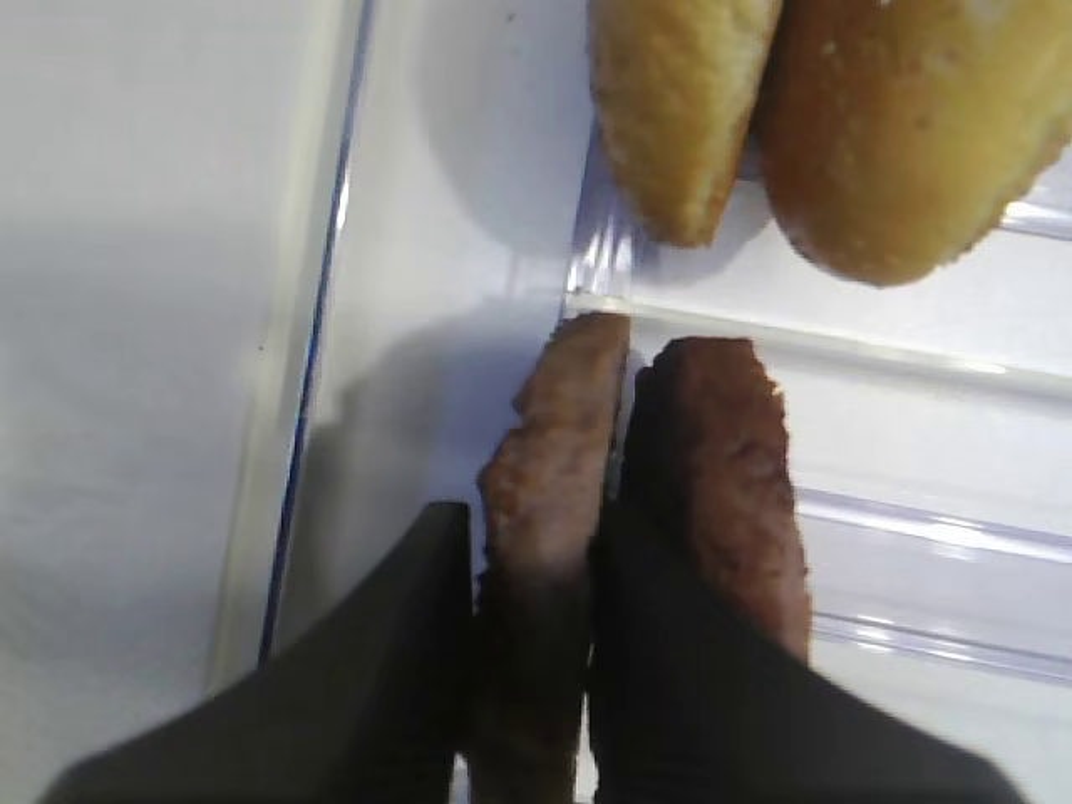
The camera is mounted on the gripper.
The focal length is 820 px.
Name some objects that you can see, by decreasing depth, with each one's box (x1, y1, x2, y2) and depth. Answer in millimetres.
clear plastic tray: [566, 136, 1072, 682], 194 mm
golden bread roll: [755, 0, 1072, 285], 110 mm
golden bread roll: [590, 0, 781, 246], 107 mm

